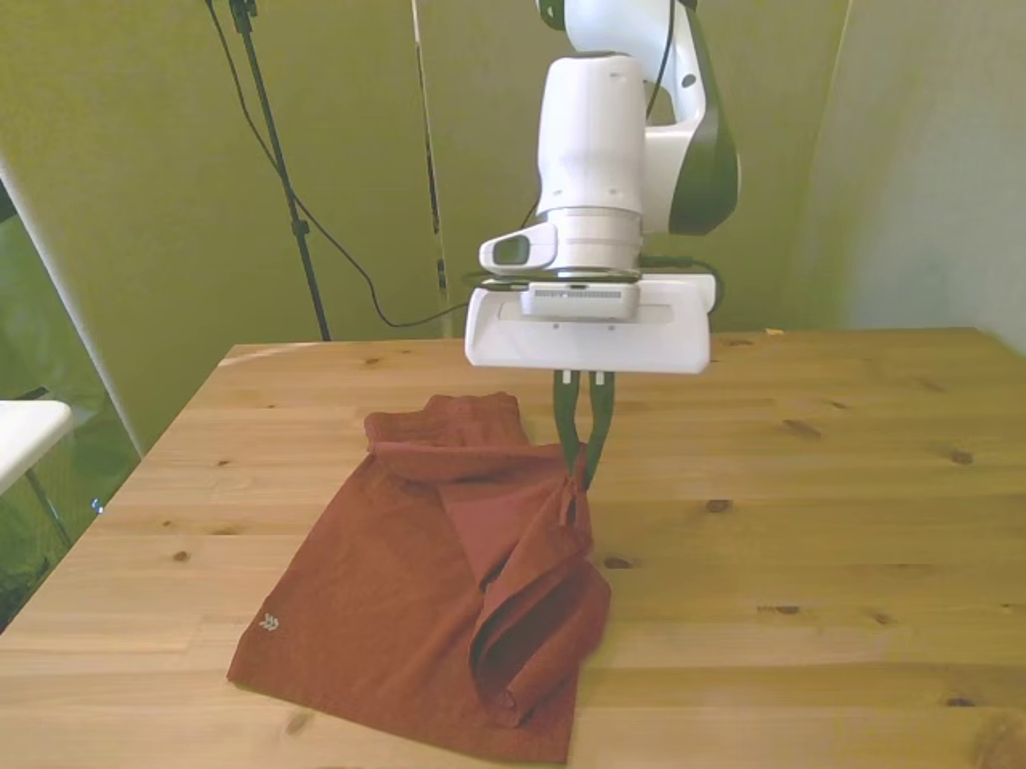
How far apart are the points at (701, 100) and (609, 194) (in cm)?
18.5
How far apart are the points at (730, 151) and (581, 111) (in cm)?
15.3
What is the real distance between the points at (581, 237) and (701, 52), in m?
0.27
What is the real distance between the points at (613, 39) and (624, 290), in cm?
31.6
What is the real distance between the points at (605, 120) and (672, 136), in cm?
10.5
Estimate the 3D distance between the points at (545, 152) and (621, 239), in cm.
9.2
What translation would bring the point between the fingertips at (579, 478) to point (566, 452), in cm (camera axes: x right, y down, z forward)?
-1.2, -2.3, -1.0
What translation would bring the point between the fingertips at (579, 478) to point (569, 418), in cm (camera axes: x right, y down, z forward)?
-0.9, -5.1, -1.3
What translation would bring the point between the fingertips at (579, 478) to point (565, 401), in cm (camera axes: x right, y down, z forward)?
-1.3, -6.6, -1.3
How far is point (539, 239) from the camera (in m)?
0.49
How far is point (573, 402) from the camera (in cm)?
51.8
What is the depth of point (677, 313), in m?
0.49
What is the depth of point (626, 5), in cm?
62.2
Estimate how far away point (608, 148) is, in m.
0.47
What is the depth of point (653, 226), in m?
0.58
